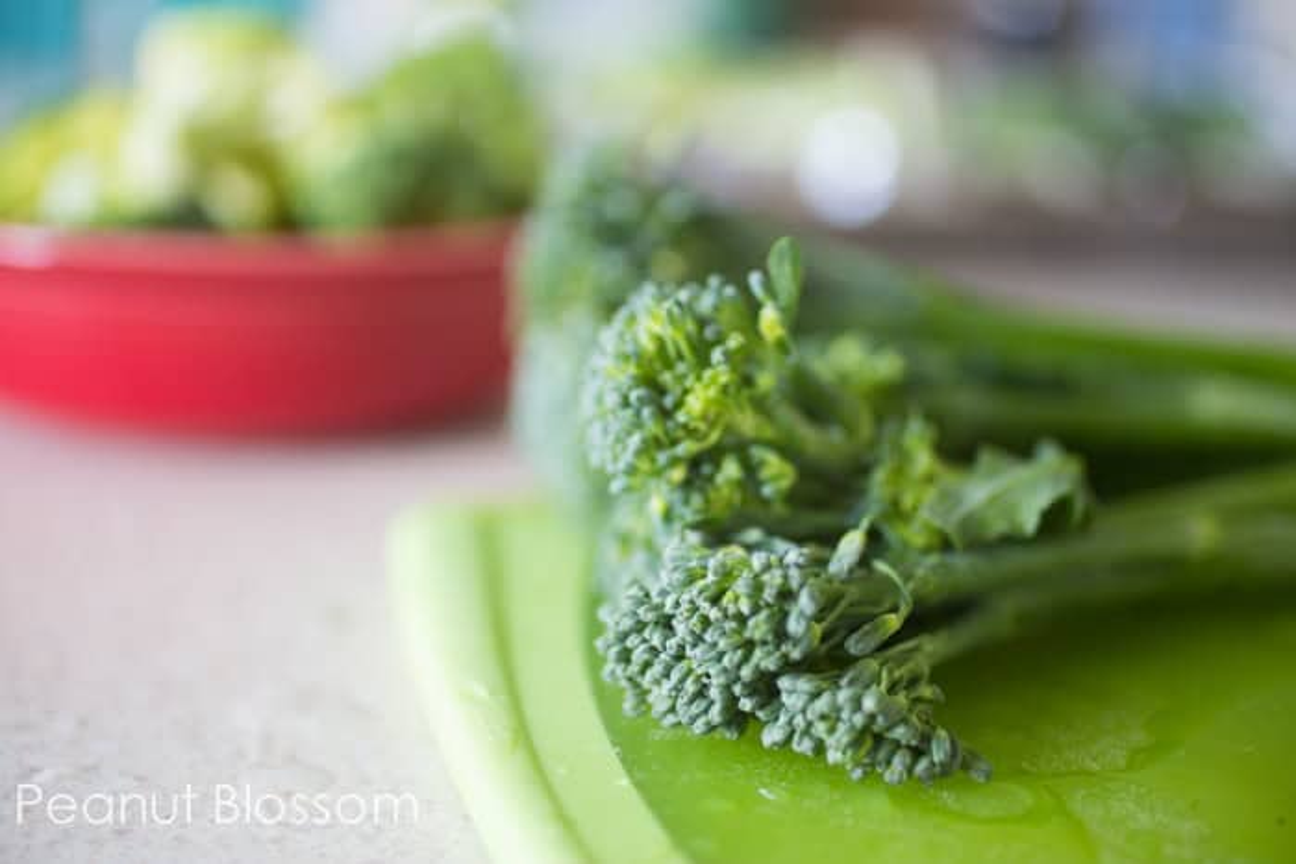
The camera sees the blurred broccoli in bowl at [421, 143] at a depth of 52 cm.
The camera sees pixel [171, 456] at a depth of 51 cm.
The camera sees pixel [52, 668] at a depth of 40 cm.
The camera sees pixel [717, 524] at a depth of 38 cm.
The camera sees pixel [230, 587] at a depth of 44 cm.
